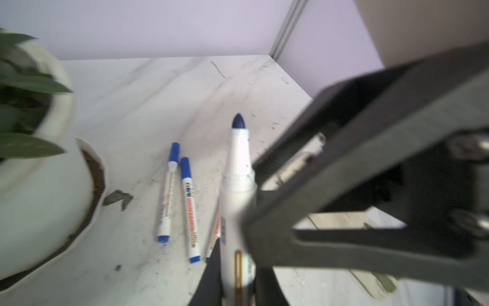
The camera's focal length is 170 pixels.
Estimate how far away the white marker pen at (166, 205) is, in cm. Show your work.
True span ≈ 13.6 cm
Opposite edges: (162, 242), (174, 142)
Span in the image = √((174 - 162)² + (242 - 142)²) = 101 px
Distance = focal length × true span / span in the image = 170 × 13.6 / 101 = 22.9 cm
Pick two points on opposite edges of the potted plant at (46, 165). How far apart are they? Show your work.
True span ≈ 16.7 cm
Opposite edges: (46, 51), (46, 256)
Span in the image = 256 - 51 = 205 px
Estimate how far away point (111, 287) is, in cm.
17.4
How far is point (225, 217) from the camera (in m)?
0.058
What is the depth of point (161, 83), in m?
0.358
